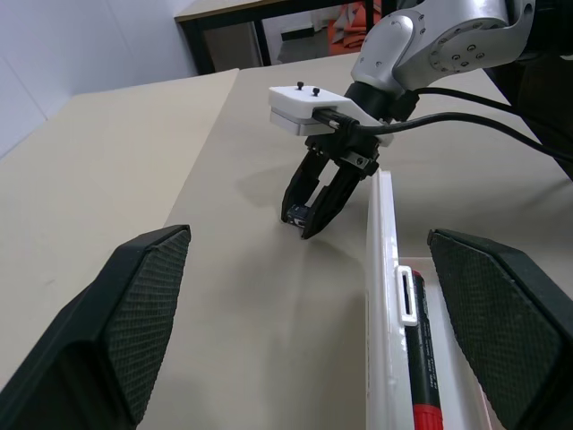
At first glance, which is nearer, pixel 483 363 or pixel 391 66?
pixel 483 363

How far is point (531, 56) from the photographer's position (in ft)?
0.852

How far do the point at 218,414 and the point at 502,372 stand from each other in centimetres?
20.2

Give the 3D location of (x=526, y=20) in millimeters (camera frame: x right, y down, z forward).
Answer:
(165, -133, 235)

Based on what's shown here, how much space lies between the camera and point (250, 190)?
0.407 meters

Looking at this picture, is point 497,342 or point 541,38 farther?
point 541,38

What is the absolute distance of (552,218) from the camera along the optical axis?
290mm

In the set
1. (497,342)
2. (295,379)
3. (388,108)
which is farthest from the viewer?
(388,108)

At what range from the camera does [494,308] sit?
0.071 metres

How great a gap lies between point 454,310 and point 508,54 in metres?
0.247

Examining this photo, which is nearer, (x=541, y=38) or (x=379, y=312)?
(x=379, y=312)

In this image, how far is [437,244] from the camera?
99 millimetres

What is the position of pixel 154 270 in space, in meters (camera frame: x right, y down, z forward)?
(-0.028, 0.012, 0.075)

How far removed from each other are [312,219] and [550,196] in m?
0.212

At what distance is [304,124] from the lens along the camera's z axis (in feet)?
0.873

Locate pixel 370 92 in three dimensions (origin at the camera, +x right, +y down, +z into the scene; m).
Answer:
(0.070, -0.101, 0.288)

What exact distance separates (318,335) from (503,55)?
9.62 inches

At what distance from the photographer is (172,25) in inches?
45.15

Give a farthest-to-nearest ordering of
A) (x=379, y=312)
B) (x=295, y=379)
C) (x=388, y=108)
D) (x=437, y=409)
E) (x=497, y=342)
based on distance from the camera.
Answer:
(x=388, y=108), (x=295, y=379), (x=437, y=409), (x=379, y=312), (x=497, y=342)

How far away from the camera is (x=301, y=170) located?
0.328 metres

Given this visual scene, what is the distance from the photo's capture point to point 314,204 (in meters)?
0.314

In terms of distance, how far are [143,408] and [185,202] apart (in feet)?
1.196

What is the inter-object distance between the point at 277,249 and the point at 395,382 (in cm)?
22.5
